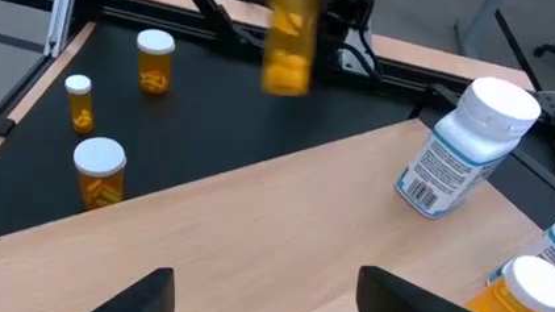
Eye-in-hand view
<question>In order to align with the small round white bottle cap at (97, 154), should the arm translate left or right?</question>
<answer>Left.</answer>
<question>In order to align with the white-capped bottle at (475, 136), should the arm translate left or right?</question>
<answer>Right.</answer>
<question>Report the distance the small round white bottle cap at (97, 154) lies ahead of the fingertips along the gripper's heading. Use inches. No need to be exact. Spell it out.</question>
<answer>Eleven inches.</answer>
